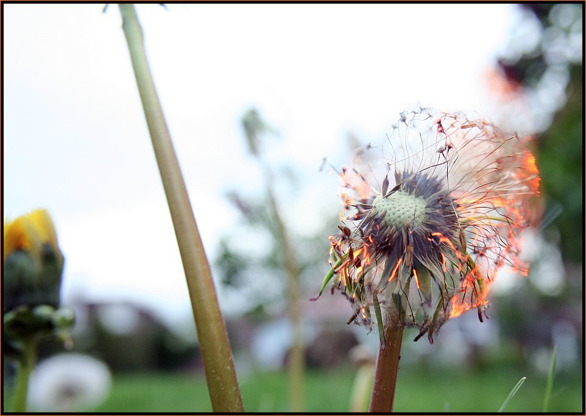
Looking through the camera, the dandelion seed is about 16.5 cm away.
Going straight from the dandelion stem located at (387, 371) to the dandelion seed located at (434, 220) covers 3.3 cm.
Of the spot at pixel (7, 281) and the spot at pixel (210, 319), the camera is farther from the spot at pixel (7, 281).
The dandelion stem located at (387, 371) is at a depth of 15.8 cm.
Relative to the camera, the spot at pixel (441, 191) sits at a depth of 16.7 cm.
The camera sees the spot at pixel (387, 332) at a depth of 16.0 cm.
